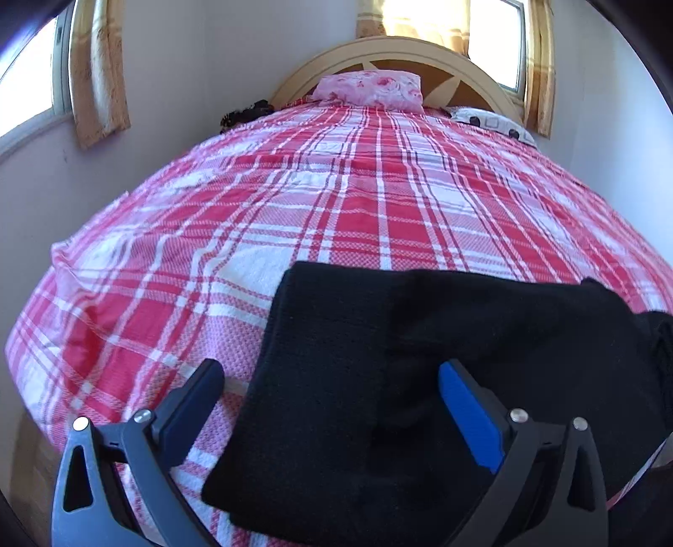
camera to the bed at (358, 202) distance pls
Answer in a sentence. Answer: The bed at (358, 202) lies at roughly 22.2cm from the camera.
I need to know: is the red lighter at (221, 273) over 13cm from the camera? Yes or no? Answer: I don't see any red lighter in this image.
What's the range from the camera to the spot at pixel (440, 185)? Answer in a sentence. Answer: Relative to the camera, the spot at pixel (440, 185) sits at a depth of 26.7cm.
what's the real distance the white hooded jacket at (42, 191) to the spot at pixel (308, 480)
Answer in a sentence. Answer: I can't spot any white hooded jacket.
